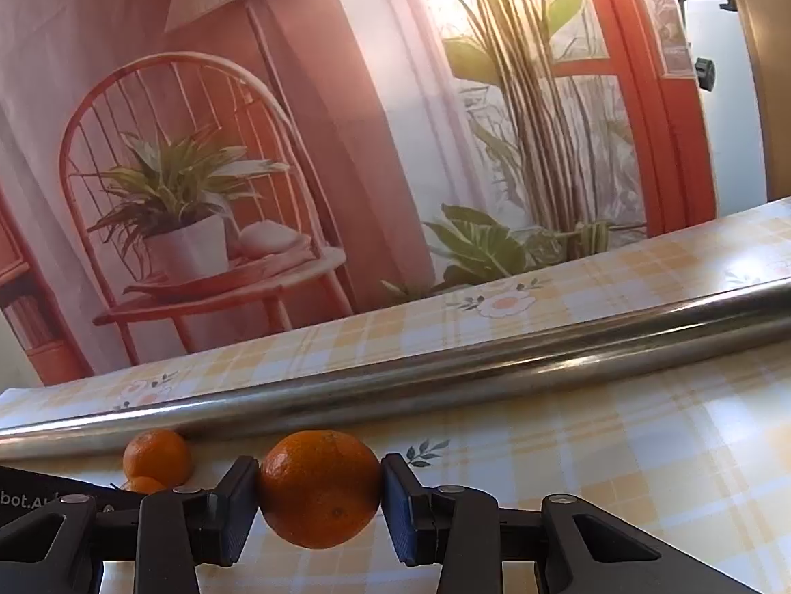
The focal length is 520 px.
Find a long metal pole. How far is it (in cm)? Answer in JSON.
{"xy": [709, 327], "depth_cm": 18.1}
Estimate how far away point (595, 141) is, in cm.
48.6
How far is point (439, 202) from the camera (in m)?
0.601
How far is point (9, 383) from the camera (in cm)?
117.0
